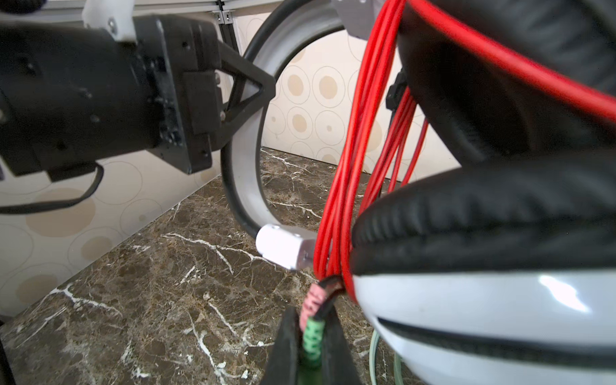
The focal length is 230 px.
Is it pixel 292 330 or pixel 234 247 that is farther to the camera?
pixel 234 247

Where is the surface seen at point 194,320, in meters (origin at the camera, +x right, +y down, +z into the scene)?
(-0.192, 0.203, 0.391)

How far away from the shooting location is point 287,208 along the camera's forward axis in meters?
0.579

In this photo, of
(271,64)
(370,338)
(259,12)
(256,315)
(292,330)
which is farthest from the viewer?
(259,12)

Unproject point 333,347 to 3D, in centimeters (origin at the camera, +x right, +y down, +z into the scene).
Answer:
(0.8, 4.4, 7.0)

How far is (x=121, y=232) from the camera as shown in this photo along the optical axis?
60.2 centimetres

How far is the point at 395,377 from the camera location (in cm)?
29.7

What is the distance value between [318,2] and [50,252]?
706 mm

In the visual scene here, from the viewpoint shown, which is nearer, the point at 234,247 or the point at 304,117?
the point at 234,247

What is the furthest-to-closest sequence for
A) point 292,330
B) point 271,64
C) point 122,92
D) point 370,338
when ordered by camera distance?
point 370,338 → point 271,64 → point 122,92 → point 292,330

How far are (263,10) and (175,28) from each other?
654mm

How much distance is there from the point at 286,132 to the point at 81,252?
2.037 feet

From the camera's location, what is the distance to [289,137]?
0.803 metres

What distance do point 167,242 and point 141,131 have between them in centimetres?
50.0

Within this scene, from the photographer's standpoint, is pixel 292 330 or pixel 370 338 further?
pixel 370 338

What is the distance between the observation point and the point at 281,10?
0.152 meters

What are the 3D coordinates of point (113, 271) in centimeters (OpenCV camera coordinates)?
(-41.0, 15.5, 48.7)

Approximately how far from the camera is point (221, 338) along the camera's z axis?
364 millimetres

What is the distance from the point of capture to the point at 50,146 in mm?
95

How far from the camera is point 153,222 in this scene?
59.1cm

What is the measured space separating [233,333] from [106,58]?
0.379 m

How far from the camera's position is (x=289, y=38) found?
0.554 feet

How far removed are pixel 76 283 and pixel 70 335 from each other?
117 millimetres
